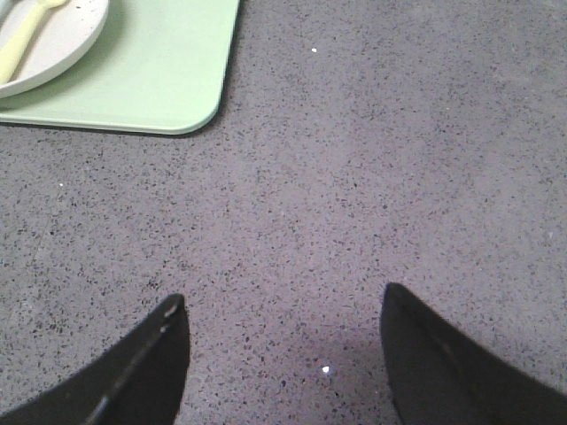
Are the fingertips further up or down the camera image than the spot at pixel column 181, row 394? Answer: up
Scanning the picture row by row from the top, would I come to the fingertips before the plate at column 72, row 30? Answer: no
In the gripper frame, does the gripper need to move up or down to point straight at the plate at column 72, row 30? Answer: up
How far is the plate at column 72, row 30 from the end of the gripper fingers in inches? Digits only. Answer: 15.4
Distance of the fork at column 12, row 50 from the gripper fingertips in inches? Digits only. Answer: 15.5
